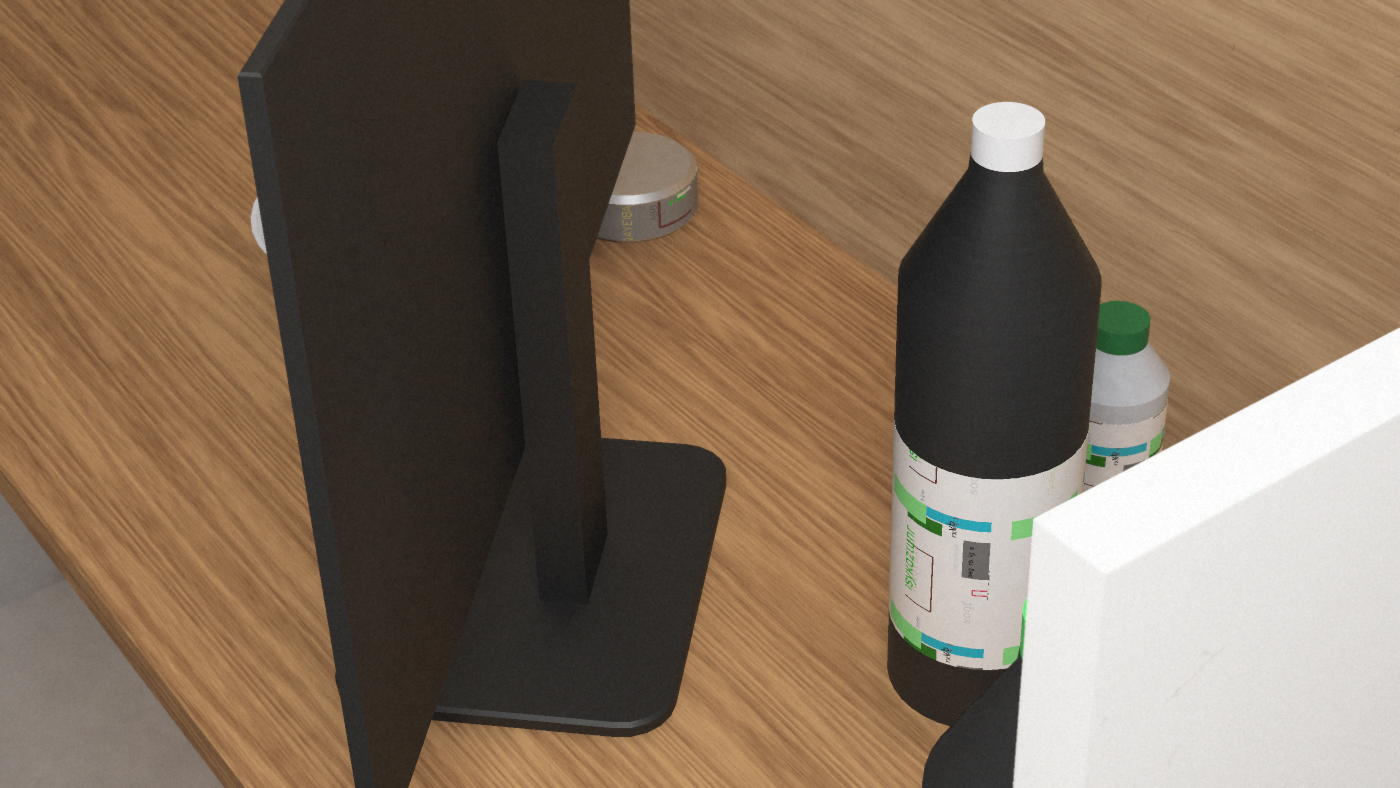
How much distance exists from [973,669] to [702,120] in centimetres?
98.4

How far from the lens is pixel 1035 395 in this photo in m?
1.010

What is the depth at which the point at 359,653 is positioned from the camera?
87.9 centimetres

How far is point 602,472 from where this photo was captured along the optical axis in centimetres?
120.8

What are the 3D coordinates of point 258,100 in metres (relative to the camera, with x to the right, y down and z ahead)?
(-0.137, -0.091, 0.730)

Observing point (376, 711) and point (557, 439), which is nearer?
point (376, 711)

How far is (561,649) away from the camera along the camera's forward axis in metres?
1.167

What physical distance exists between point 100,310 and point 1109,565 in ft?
3.563

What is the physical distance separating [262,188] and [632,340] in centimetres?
65.0

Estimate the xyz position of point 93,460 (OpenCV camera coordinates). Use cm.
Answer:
(-33.8, 3.7, 131.4)

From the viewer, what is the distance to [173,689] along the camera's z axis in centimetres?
116.8

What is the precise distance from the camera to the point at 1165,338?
5.257 ft

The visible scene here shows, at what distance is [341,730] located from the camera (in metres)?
1.140

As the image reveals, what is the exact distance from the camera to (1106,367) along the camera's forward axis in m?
1.196

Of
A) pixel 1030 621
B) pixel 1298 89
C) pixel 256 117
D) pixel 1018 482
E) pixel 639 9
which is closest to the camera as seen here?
pixel 1030 621

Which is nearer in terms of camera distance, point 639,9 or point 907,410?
point 907,410

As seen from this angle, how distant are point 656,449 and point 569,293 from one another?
220 mm

